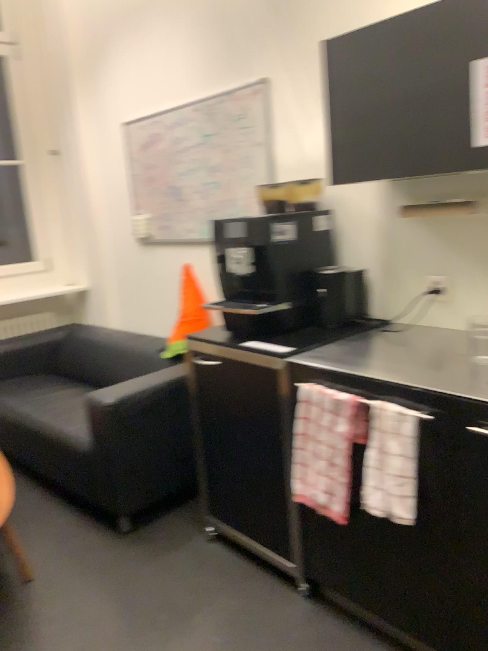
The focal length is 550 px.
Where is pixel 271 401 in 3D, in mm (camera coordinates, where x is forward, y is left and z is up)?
(1896, -101, -290)

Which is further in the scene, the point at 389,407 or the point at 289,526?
the point at 289,526

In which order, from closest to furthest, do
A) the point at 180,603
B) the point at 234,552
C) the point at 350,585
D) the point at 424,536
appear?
the point at 424,536, the point at 350,585, the point at 180,603, the point at 234,552

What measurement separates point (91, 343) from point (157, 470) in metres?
1.24

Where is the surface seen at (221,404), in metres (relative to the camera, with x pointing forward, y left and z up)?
(1.99, 0.08, -0.31)

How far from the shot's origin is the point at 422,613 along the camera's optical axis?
5.18 ft

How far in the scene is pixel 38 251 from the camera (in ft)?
12.9

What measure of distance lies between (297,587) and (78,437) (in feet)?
3.98

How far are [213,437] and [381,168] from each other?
1.14m

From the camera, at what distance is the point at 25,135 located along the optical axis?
368 centimetres

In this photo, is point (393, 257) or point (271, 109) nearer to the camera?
point (393, 257)

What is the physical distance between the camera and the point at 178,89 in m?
2.95

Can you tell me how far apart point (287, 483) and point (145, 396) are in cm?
76

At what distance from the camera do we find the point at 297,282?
2182 millimetres

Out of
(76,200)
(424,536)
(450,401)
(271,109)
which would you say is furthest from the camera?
(76,200)

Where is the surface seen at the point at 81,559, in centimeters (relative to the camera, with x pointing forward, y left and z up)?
(227, 67, -100)

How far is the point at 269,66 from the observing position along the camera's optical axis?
2455 millimetres

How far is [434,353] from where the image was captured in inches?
70.0

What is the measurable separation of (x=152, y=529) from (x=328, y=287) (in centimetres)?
134

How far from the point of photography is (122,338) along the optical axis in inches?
134

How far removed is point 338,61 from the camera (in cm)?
165

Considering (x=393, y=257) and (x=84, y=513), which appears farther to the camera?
(x=84, y=513)

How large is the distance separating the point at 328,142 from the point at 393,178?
0.77 ft
